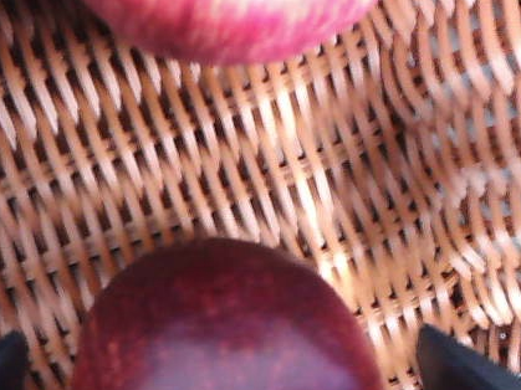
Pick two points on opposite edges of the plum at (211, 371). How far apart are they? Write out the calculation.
True size ≈ 5.6 cm
Edges: (73, 371), (378, 371)
Size in the image = 378 - 73 = 305 px
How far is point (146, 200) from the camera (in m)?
0.146
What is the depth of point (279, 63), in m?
0.144
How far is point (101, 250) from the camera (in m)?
0.143
